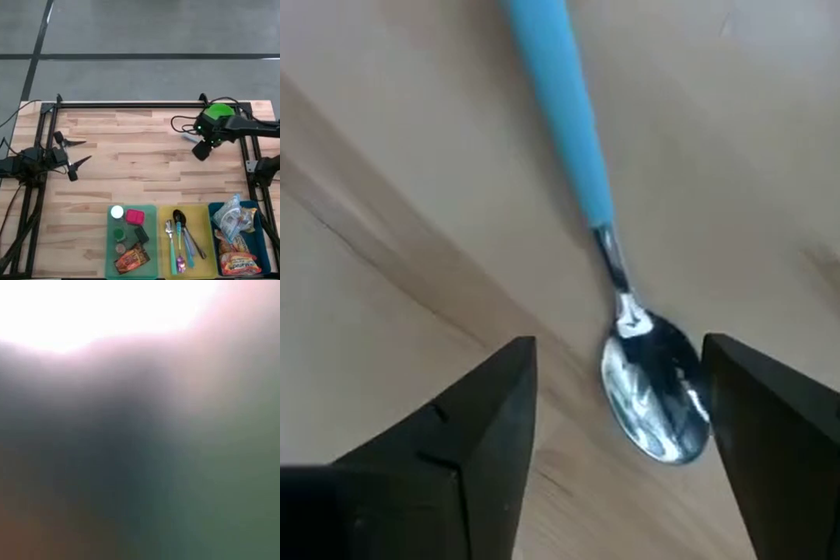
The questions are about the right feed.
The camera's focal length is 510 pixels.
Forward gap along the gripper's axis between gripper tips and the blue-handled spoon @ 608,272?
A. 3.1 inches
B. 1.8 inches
B
